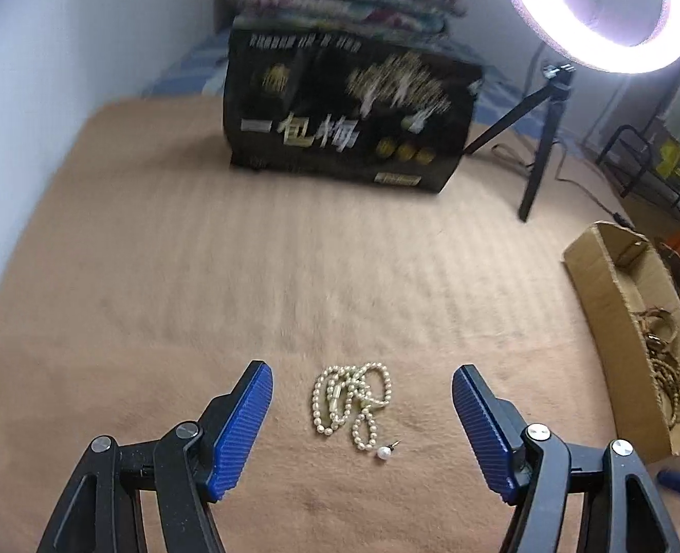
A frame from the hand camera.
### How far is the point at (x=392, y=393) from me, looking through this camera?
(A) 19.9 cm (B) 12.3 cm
A

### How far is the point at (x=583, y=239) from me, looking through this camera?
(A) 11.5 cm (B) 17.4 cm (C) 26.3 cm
C

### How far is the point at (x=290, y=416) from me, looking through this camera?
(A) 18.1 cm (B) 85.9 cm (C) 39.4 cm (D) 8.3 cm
A

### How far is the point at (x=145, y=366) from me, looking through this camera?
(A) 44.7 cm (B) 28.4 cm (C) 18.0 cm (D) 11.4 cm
C

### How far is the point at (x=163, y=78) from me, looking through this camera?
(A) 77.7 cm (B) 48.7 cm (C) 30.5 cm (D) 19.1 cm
B

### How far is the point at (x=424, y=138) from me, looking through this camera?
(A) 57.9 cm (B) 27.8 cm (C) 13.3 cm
B

